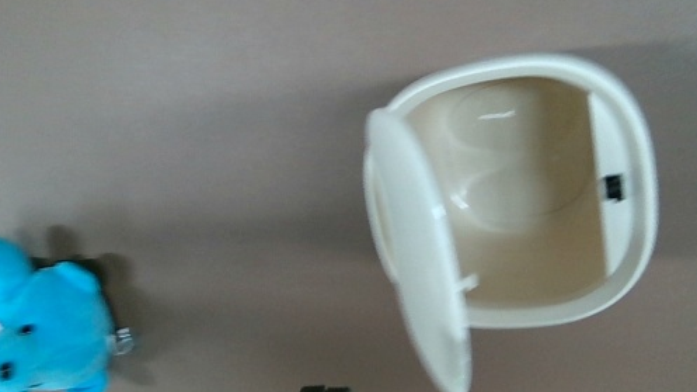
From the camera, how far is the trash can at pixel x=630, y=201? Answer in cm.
24 cm
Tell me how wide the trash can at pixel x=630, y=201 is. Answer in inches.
5 in
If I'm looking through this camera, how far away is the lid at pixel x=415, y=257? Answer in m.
0.22 m
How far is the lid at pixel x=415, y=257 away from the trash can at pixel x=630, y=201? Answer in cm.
10 cm
